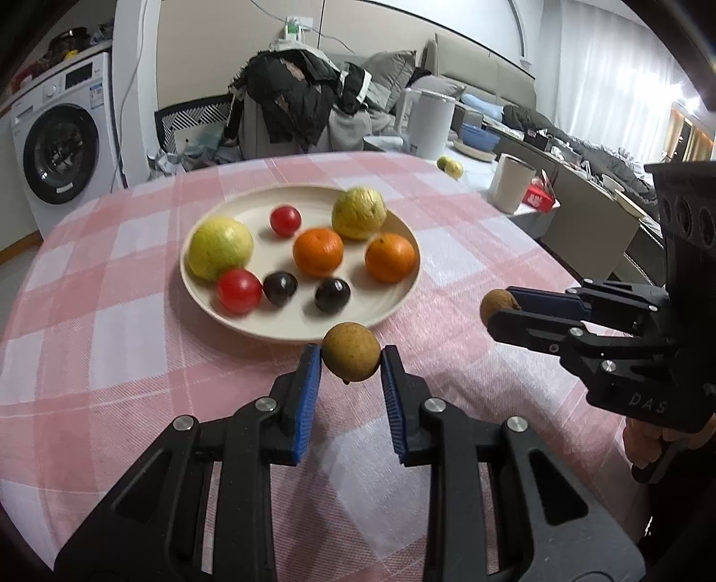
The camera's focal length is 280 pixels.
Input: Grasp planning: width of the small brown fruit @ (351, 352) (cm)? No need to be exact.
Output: 3cm.
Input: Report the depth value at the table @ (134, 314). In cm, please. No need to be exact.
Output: 17cm.
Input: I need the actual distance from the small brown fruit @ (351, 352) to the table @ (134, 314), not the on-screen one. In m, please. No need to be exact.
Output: 0.18m.
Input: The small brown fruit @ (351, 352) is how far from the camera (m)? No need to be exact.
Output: 0.11m.
